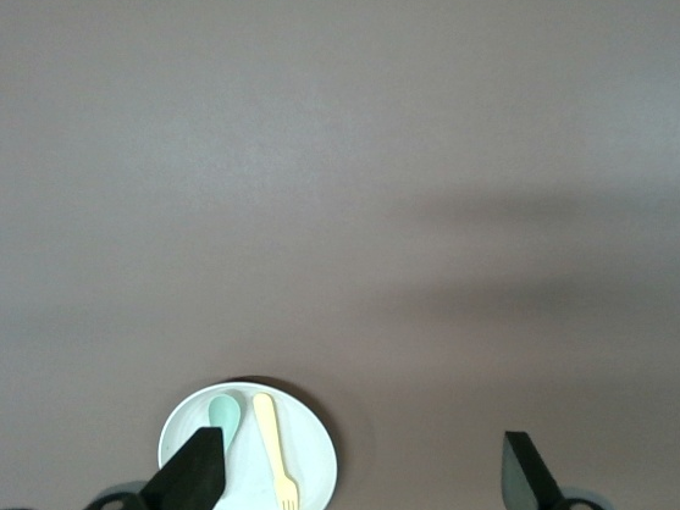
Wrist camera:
Centering the tool tip on the fork calls for a sideways translation of 4.5 inches left.
The camera is separated from the spoon by 20.6 inches.
Relative to the gripper, the spoon is on the left.
The along-axis distance from the fingertips to the fork works out to 14.1 inches.
The up/down move of the end effector in its own frame that lines it up with the fork is 8.3 inches down.
